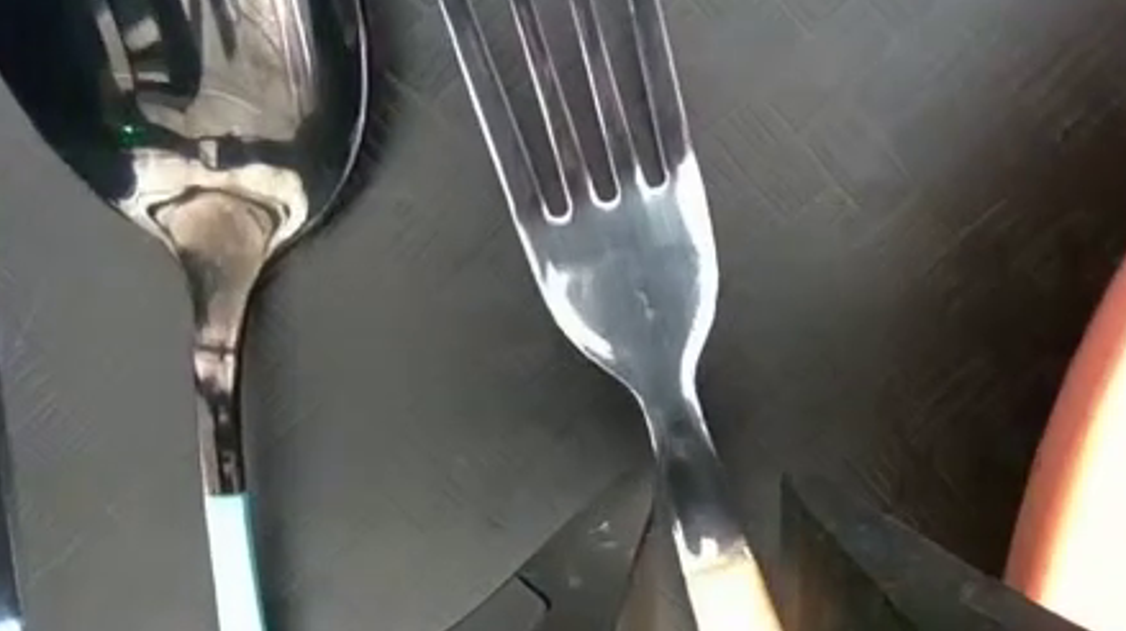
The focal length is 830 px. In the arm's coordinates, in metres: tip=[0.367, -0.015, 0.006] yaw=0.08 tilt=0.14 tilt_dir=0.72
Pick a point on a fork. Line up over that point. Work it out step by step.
Fork: at (611, 180)
Going straight down, the gripper lands at: (709, 502)
Error right in the picture ≈ -0.013 m
Error up in the picture ≈ 0.042 m
Picture right, in the arm's axes = (cos(yaw), sin(yaw)) = (cos(0.08), sin(0.08)) = (0.997, 0.080)
Picture up, in the arm's axes = (-sin(yaw), cos(yaw)) = (-0.080, 0.997)
Move = error right · picture right + error up · picture up = -0.013 · (0.997, 0.080) + 0.042 · (-0.080, 0.997) = (-0.016, 0.041) m
New position = tip + move = (0.367, -0.015) + (-0.016, 0.041) = (0.351, 0.026) m
Length of the move = √((-0.016)² + 0.041²) = 0.044 m
Already lined up (within 0.02 m)? 0.044 ≥ 0.02, so no
